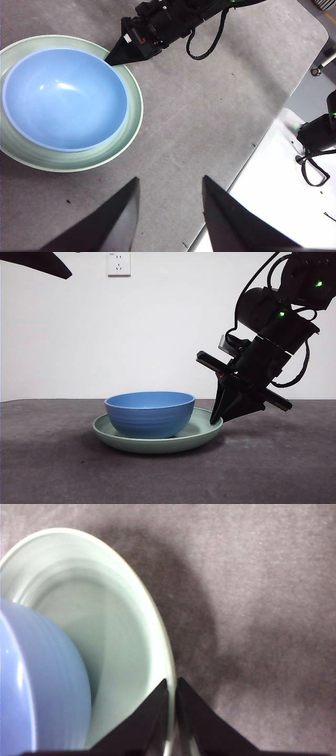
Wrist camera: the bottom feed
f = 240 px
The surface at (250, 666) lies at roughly 12.5 cm from the camera.
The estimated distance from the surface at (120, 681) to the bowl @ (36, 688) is 5.7 cm.
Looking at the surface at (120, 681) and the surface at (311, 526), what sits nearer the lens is the surface at (311, 526).
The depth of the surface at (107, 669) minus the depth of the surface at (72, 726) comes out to 4.0 cm.
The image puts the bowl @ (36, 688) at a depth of 10.2 cm.
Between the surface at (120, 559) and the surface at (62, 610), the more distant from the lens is the surface at (62, 610).
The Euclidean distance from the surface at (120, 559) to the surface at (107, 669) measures 7.3 cm.
